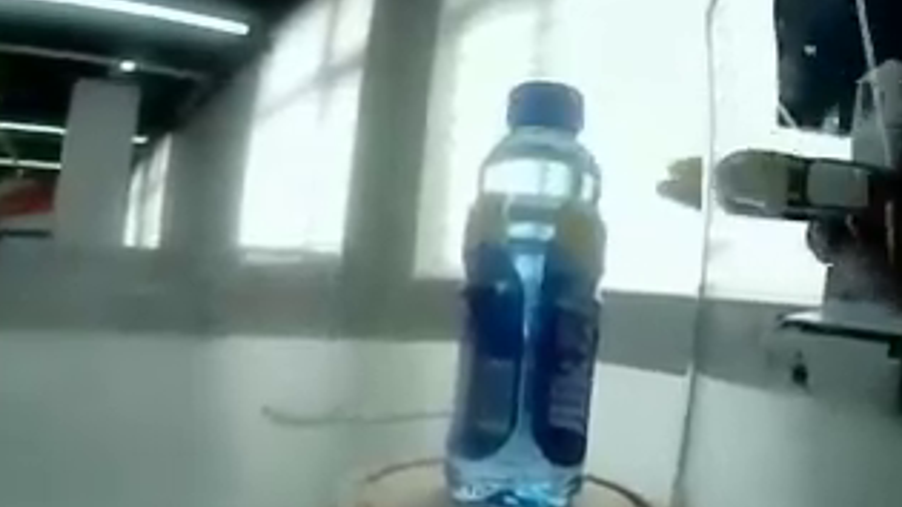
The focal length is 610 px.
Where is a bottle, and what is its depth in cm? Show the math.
Position in the image: (534, 227)
Edge pixels: (466, 293), (597, 304)
Apparent size = sqrt((597 - 466)**2 + (304 - 293)**2) = 131 px
Actual size ~ 6.1 cm
Depth = focal length * actual size / apparent size = 610 * 6.1 / 131 = 28.4 cm
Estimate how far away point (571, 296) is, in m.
0.272
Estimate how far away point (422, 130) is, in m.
2.381
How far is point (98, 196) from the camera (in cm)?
409.9
